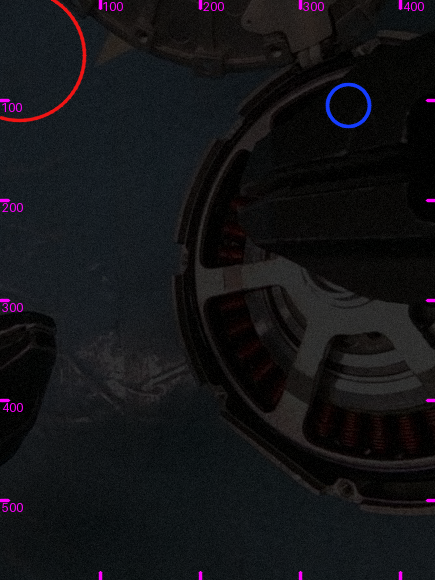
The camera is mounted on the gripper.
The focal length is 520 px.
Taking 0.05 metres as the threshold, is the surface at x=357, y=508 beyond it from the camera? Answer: yes
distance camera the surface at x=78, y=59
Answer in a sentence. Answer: The picture puts the surface at x=78, y=59 at a depth of 0.212 metres.
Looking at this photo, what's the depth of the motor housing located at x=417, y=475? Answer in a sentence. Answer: From the viewpoint of this photo, the motor housing located at x=417, y=475 is 0.099 metres away.
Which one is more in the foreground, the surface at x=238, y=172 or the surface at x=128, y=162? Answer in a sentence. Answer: From the camera's viewpoint, the closer of the surface at x=238, y=172 and the surface at x=128, y=162 is the surface at x=238, y=172.
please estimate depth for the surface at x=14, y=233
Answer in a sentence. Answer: In this image, the depth of the surface at x=14, y=233 is roughly 0.232 metres.
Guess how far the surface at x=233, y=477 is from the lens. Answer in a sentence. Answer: Relative to the camera, the surface at x=233, y=477 sits at a depth of 0.157 metres.
